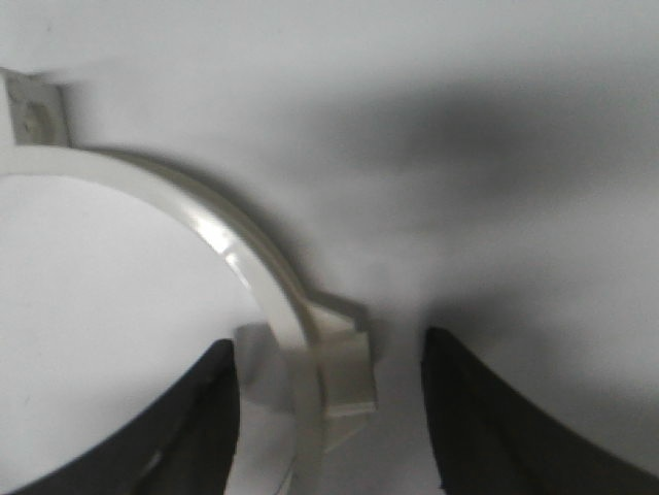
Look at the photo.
3D distance between pixel column 481, row 89 and pixel column 242, row 324: 8.0 cm
pixel column 45, row 220 depth (from camera): 12.7 cm
distance camera to pixel column 464, row 275: 12.2 cm
